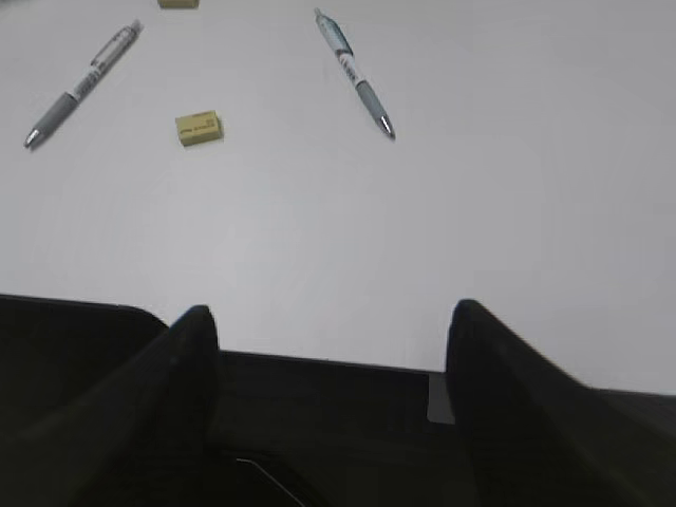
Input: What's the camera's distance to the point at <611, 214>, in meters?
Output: 0.379 m
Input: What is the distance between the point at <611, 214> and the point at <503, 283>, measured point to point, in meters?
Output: 0.098 m
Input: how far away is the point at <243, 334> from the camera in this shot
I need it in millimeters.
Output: 353 mm
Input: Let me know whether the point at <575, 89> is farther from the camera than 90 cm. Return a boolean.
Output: false
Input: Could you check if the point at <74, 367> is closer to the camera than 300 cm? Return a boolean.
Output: true
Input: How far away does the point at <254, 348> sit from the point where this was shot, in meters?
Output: 0.349 m
